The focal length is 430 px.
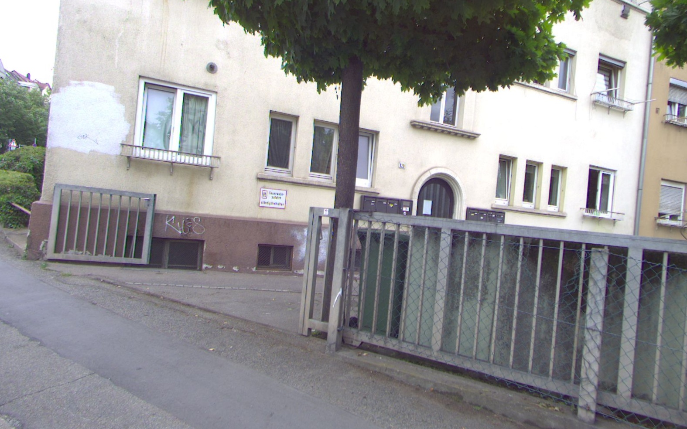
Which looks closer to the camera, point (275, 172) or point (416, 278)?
point (416, 278)

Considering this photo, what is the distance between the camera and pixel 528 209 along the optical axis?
1031 centimetres

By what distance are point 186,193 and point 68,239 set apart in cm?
182

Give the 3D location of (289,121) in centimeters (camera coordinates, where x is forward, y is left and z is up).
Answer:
(834, 101, 171)

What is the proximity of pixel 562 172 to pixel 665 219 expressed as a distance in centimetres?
407

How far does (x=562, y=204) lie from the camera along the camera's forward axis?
1092 cm

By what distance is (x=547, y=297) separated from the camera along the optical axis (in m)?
3.11

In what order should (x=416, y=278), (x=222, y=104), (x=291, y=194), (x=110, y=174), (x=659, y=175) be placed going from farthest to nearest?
(x=659, y=175), (x=291, y=194), (x=222, y=104), (x=110, y=174), (x=416, y=278)

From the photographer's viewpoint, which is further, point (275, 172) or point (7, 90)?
point (7, 90)

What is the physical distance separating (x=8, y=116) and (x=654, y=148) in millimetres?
71269

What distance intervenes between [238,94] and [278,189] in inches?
69.2

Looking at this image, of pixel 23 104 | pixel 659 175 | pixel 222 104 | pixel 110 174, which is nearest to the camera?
pixel 110 174

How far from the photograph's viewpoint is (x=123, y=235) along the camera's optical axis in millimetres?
7168

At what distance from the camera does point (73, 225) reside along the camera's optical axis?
6900mm

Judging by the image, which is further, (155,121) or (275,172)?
(275,172)

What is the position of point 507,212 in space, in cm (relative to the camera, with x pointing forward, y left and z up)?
(1014, -394, 6)

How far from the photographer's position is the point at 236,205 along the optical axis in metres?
7.87

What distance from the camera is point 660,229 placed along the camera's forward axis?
12.2m

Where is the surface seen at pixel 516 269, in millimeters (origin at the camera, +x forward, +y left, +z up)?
(3231, -1331, -408)

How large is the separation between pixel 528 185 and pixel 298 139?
778cm

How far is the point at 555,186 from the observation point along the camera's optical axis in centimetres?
1120

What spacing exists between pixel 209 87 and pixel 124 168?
6.24ft

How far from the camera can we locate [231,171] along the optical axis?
7.83 metres
